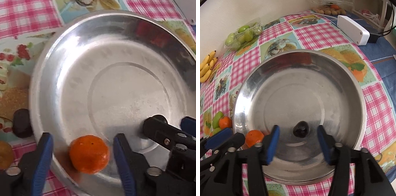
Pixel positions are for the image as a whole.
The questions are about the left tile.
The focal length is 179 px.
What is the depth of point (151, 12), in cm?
27.8
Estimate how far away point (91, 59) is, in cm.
21.5
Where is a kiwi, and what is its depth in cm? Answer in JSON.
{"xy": [0, 154], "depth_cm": 14.0}
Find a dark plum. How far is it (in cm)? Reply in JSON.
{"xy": [22, 123], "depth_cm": 15.8}
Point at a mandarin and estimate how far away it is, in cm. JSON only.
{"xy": [88, 154], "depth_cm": 15.2}
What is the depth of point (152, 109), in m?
0.213
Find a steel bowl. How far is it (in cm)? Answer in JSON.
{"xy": [136, 48], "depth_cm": 23.7}
